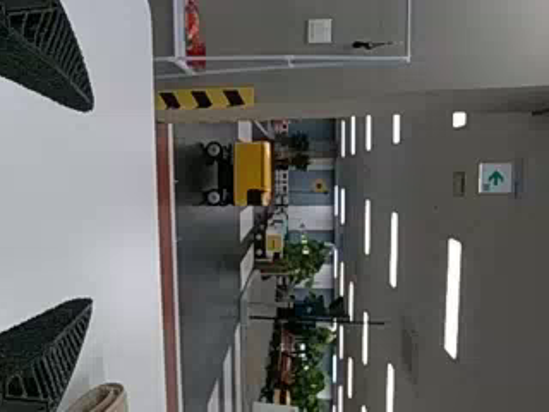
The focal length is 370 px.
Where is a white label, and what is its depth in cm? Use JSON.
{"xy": [496, 177], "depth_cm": 278.9}
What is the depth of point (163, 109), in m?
2.234
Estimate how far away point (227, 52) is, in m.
2.116
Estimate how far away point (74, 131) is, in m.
0.399
